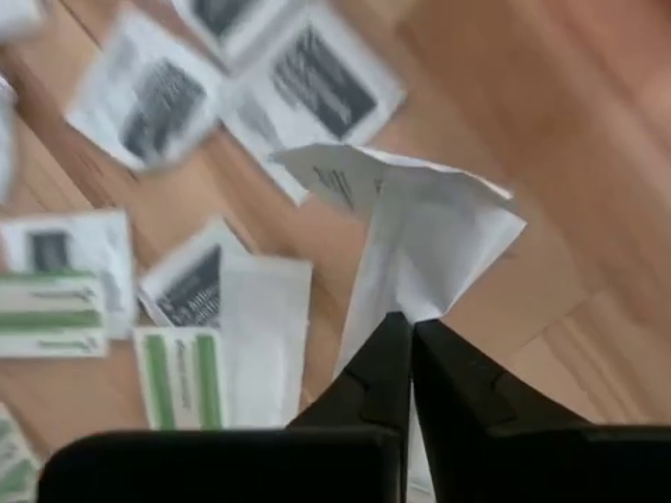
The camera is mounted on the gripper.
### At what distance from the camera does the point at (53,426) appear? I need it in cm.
20.4

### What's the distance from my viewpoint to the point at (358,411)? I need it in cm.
6.2

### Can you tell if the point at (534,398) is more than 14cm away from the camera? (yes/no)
No

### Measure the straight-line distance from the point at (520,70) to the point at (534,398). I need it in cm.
12.6

